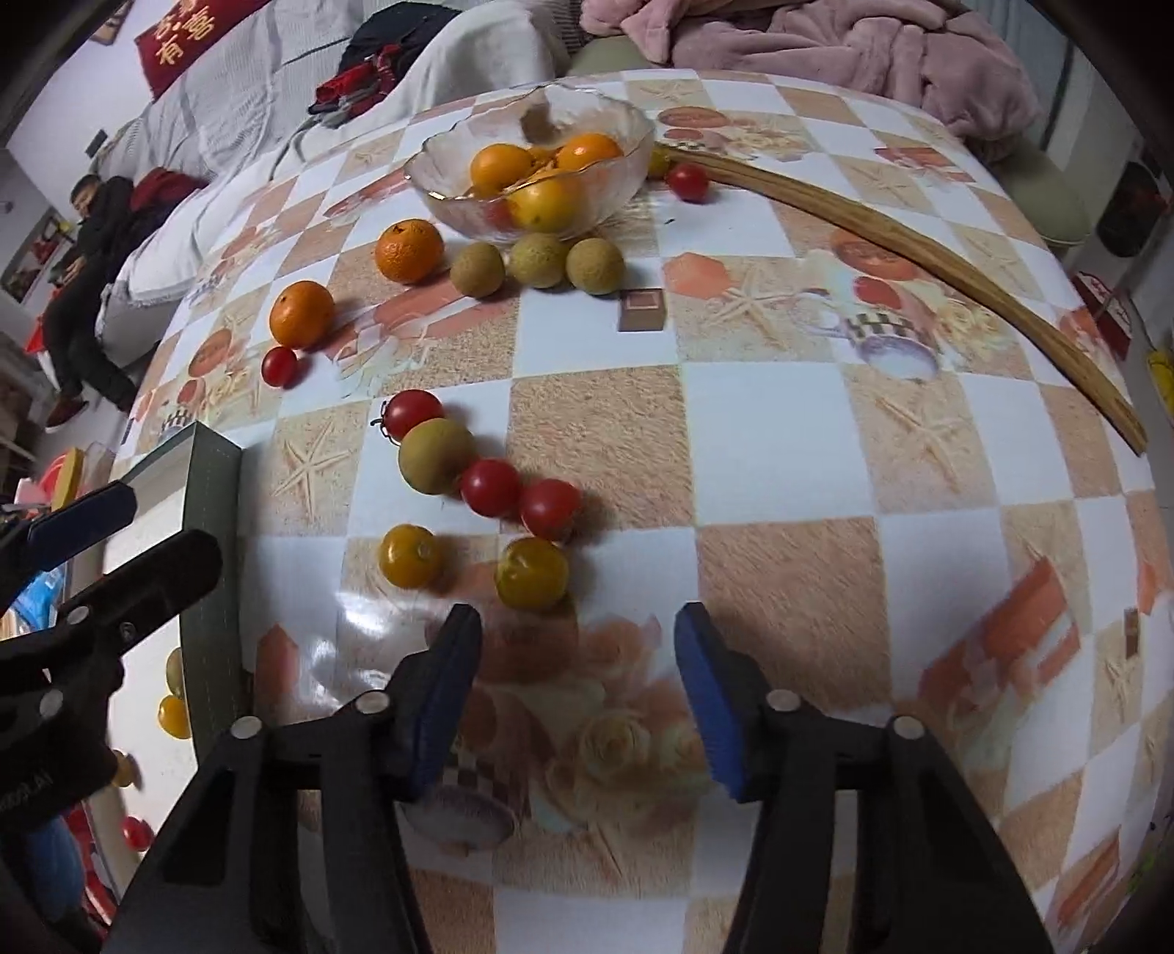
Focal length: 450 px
(1) Work out how far the small red tomato at pixel (548, 508) is from the camera's viewpoint. Give it in inches. Leave out the unit.
Solution: 5.3
(2) What's the yellow tomato at pixel (532, 574)'s width in inches? Leave out the unit.
Solution: 0.8
(3) From this photo, how wide is the small red tomato at pixel (548, 508) in inches? Leave out the unit.
Solution: 0.7
(4) How far back from the lens is the yellow tomato at pixel (532, 574) in inches? Leave out the unit.
Solution: 5.0
(5) what depth is the stick at pixel (813, 200) at
Give it in inches. Leave out the unit.
Solution: 6.9
